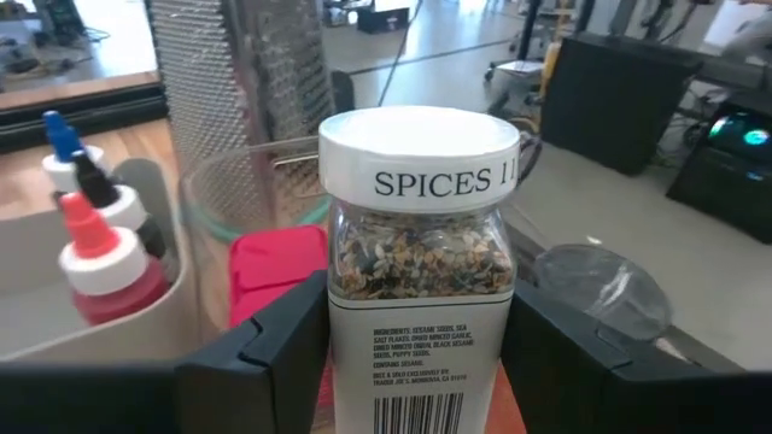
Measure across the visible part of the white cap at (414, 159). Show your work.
Real span ≈ 3.8 cm
Edge pixels: (320, 159), (516, 159)
Apparent span = 516 − 320 = 196 px
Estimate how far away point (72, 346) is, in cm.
14.9
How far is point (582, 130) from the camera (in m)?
2.126
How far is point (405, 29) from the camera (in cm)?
396.2
